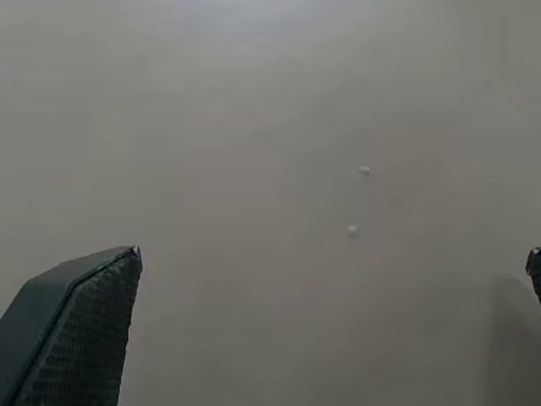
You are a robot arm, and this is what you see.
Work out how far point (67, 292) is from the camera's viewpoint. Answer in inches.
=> Depth: 2.9in.
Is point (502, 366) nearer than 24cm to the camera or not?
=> Yes.
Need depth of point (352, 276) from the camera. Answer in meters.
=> 0.111m.
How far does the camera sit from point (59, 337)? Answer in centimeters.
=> Roughly 6.6cm.
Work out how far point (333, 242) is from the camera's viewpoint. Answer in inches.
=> Somewhere near 4.6in.
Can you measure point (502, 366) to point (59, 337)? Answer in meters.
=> roughly 0.073m
